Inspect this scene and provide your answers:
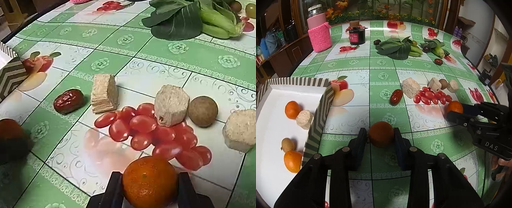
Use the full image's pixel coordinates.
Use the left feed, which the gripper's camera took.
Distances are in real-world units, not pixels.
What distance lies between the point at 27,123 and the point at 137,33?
173 mm

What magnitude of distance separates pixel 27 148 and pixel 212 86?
0.578ft

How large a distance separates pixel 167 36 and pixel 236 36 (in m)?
0.084

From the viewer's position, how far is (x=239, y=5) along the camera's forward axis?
0.855 ft

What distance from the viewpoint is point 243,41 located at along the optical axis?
217 millimetres

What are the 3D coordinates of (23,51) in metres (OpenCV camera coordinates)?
(-0.178, -0.091, 0.311)

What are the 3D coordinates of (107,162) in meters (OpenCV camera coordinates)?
(-0.015, 0.042, 0.145)

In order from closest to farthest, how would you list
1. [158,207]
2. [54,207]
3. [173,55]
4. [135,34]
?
[158,207] → [54,207] → [173,55] → [135,34]

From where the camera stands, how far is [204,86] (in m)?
0.176

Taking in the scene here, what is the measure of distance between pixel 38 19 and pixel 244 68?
0.412m

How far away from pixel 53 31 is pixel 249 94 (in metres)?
0.315

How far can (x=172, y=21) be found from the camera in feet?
0.782

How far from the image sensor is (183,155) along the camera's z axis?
0.137 meters

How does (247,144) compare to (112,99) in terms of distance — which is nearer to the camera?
(247,144)

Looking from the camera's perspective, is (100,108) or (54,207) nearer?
(54,207)

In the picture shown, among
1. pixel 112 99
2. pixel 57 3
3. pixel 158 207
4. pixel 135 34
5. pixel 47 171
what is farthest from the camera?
pixel 57 3

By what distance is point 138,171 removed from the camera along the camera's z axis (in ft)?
0.344

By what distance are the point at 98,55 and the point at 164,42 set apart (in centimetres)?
8.0

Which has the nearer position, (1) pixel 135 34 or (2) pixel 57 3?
(1) pixel 135 34

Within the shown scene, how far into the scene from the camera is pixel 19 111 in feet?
0.682

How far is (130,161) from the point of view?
14.2cm

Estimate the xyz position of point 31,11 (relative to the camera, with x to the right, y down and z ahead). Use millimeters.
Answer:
(-1035, -992, 1851)

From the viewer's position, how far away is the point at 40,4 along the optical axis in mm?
1453
